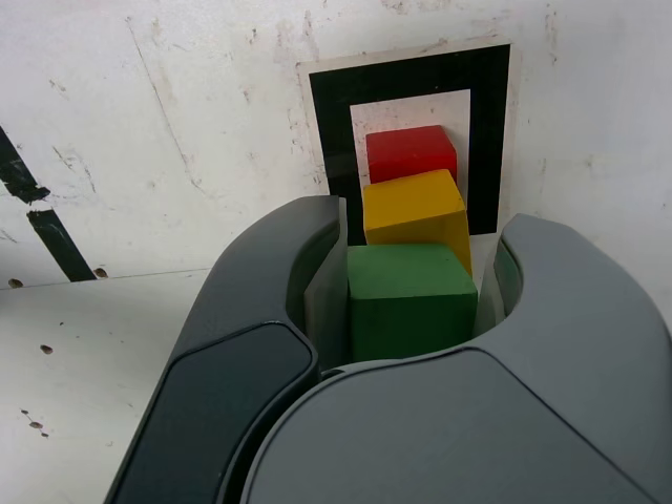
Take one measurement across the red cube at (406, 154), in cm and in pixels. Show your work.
Physical size ≈ 4.1 cm
Endpoints: (368, 155), (456, 153)
Size in the image = √((456 - 368)² + (155 - 153)²) = 88 px
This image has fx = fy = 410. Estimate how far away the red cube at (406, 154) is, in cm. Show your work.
Depth = focal length × physical size / size in the image = 410 × 4.1 / 88 = 19.1 cm
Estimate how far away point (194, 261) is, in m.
0.272
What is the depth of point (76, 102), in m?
0.213
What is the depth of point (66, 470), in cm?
43.1
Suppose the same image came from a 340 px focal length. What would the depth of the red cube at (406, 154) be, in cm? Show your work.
Depth = focal length × physical size / size in the image = 340 × 4.1 / 88 = 15.8 cm
